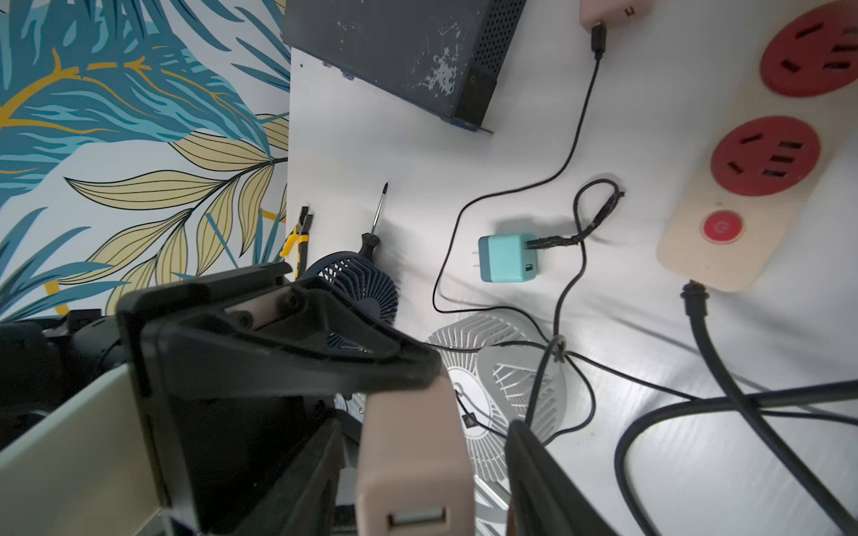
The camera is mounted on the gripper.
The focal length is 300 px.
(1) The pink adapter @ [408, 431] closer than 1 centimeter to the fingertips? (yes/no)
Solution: No
